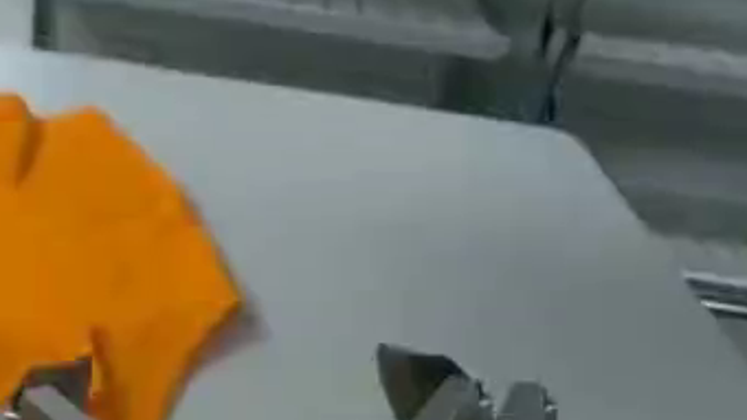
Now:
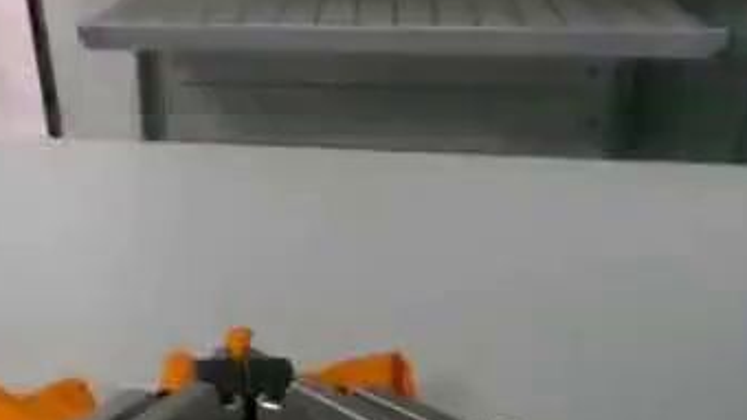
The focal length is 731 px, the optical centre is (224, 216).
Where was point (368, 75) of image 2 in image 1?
[238, 45]
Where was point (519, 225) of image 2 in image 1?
[291, 128]
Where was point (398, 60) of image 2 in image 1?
[266, 35]
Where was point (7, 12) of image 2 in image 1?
out of view
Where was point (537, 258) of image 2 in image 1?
[295, 147]
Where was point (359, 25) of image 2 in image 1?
out of view
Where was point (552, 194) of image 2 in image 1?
[321, 115]
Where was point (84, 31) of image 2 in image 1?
out of view
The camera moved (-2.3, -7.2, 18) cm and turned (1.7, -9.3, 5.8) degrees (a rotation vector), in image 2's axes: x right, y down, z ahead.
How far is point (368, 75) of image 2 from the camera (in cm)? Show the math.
Match in image 1: (238, 45)
Lens distortion: small
Corrected for the turn = (238, 45) rotated by (-1.7, 9.3, -5.8) degrees = (341, 59)
Parallax in x = 341 − 368 = -27 px
Pixels from centre = 341 − 224 = 117 px
Depth = (focal length × move right − pixels from centre × move ahead) ÷ parallax = (731 × (-2.3) − 117 × 18) ÷ (-27) = (-1681.3 − 2106) ÷ (-27) = -3787.3 ÷ (-27) = 140.3 cm
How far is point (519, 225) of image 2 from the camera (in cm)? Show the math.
Match in image 1: (291, 128)
Lens distortion: small
Corrected for the turn = (291, 128) rotated by (-1.7, 9.3, -5.8) degrees = (404, 135)
Parallax in x = 404 − 519 = -115 px
Pixels from centre = 404 − 224 = 180 px
Depth = (focal length × move right − pixels from centre × move ahead) ÷ parallax = (731 × (-2.3) − 180 × 18) ÷ (-115) = (-1681.3 − 3240) ÷ (-115) = -4921.3 ÷ (-115) = 42.8 cm
